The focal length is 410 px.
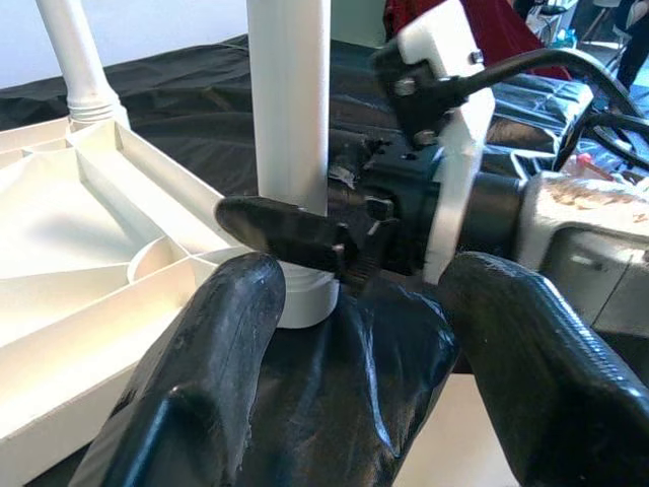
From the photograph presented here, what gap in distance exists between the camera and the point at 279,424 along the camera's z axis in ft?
0.651

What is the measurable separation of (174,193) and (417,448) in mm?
261

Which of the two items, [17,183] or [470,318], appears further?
[17,183]

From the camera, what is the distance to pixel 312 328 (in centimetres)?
24.3

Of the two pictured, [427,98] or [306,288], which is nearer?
[427,98]

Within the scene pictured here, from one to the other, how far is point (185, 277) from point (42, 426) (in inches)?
3.54

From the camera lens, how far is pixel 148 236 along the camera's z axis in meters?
0.279

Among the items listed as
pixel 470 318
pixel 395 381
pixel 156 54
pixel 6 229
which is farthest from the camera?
pixel 156 54

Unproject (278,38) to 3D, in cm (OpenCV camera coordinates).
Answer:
(-2.1, -8.3, 16.3)

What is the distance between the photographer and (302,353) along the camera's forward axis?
22.9 centimetres

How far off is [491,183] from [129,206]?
25.2cm

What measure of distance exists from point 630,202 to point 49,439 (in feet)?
0.826

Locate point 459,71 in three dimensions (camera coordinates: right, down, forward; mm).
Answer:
(49, -66, 154)

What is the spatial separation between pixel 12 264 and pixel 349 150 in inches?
9.50

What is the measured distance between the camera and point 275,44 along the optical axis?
16.5 centimetres

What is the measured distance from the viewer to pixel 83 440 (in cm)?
18.1

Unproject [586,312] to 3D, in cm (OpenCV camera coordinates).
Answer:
(10.3, 2.7, 16.4)

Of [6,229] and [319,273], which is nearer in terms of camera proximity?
[319,273]

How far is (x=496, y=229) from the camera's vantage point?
0.557ft

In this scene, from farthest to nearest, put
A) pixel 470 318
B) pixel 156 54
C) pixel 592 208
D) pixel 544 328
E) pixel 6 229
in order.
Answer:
pixel 156 54 > pixel 6 229 > pixel 592 208 > pixel 470 318 > pixel 544 328

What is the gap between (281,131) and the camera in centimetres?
18.5

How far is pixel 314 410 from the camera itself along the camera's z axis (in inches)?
8.05
